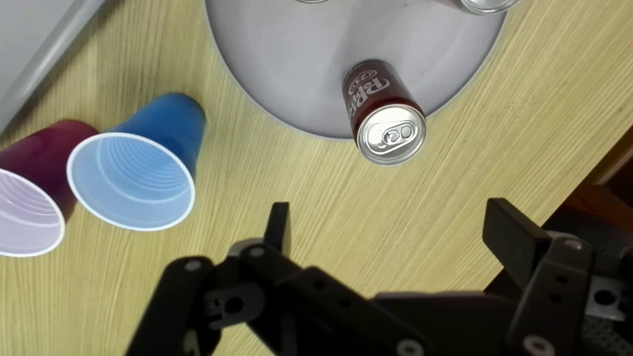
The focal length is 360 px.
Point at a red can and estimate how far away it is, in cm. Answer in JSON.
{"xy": [387, 121], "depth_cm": 27.0}
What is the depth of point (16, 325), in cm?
53.9
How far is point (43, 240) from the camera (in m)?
0.32
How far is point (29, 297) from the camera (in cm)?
50.8
